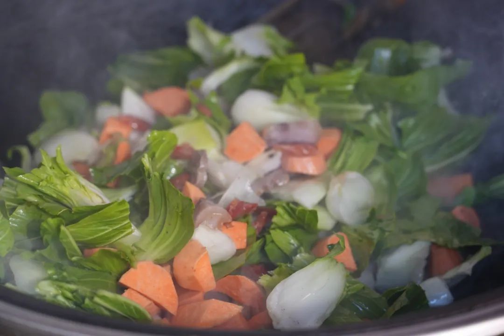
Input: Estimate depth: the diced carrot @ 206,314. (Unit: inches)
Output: Looks like 16.9 in.
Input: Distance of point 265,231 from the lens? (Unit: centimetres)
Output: Approximately 50.6 cm.
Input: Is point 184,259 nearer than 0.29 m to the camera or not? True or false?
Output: false
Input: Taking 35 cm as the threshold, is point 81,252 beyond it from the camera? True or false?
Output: true
